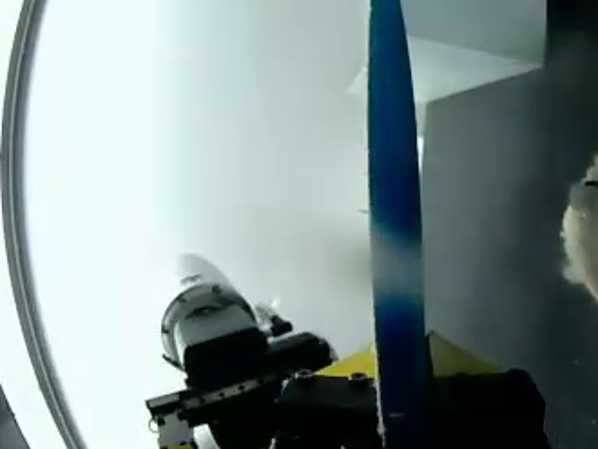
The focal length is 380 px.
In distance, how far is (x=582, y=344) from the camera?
200 millimetres

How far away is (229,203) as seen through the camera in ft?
5.415

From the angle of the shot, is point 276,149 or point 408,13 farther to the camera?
point 276,149

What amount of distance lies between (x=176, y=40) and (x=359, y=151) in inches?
37.50

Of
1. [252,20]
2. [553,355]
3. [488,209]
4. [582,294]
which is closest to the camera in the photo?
[582,294]

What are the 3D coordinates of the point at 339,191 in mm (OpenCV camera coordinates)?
(170, -141, 1604)

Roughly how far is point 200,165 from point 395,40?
1.615m

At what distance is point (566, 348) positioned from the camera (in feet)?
0.714

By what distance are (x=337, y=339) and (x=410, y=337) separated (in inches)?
71.42

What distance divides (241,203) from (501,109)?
1387mm

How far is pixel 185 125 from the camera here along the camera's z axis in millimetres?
1577

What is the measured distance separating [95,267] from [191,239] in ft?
1.566

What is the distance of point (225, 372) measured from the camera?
9.49 inches

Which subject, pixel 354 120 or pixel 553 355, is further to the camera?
pixel 354 120

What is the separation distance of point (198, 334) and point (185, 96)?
148.3 centimetres

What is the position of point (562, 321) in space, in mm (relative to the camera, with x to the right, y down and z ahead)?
(187, 76, 226)

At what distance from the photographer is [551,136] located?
0.810 ft

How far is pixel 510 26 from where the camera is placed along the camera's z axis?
24.9 centimetres

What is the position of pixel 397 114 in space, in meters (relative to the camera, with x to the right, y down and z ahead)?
(0.020, -0.023, 0.076)

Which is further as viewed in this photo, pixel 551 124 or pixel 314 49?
pixel 314 49

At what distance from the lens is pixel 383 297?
2.93 inches

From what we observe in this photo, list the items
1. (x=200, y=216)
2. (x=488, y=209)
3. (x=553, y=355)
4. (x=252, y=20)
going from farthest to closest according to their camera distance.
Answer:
(x=200, y=216) → (x=252, y=20) → (x=488, y=209) → (x=553, y=355)

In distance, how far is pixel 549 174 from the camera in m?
0.252
